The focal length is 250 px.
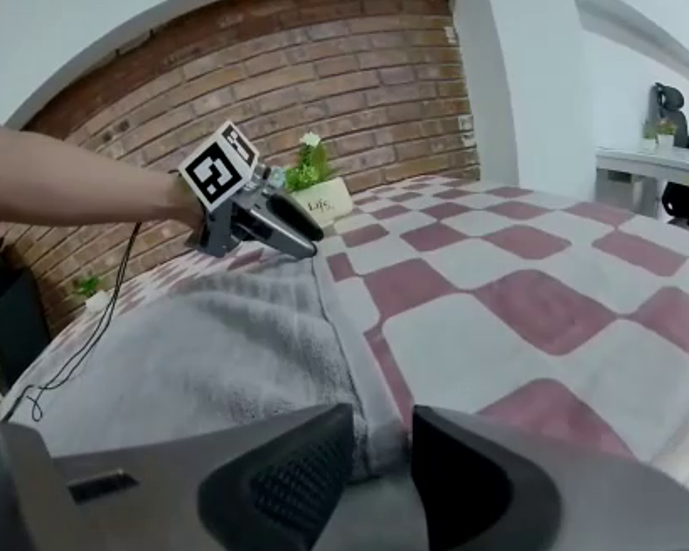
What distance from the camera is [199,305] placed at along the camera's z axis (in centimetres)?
32.1

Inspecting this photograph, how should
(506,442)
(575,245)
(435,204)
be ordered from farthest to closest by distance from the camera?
1. (435,204)
2. (575,245)
3. (506,442)

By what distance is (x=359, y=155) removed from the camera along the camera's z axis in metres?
0.750

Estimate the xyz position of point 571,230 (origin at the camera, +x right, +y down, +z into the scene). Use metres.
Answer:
(0.243, -0.052, 0.208)

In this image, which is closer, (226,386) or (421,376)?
(421,376)

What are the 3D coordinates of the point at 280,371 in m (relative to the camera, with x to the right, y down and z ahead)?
(-0.044, 0.064, 0.167)

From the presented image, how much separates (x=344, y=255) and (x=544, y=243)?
23.1cm

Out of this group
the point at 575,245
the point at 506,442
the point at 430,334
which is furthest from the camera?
the point at 575,245

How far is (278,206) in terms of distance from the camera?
371 millimetres

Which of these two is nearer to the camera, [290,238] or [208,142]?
[208,142]

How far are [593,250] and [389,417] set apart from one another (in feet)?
0.753

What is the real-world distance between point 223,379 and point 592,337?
24.5cm

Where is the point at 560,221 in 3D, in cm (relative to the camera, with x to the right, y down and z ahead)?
(25.1, -6.7, 23.2)

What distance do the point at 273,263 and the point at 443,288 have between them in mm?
266

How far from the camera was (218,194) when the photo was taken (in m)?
0.279

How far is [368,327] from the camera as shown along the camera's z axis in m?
0.180

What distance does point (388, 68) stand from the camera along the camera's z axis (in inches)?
25.70

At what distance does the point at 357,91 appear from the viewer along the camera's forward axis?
67.4 centimetres

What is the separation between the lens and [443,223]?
32.6 centimetres

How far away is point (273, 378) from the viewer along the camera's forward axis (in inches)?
6.42

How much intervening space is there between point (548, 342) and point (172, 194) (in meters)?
0.391

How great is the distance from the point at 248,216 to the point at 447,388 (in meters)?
0.287
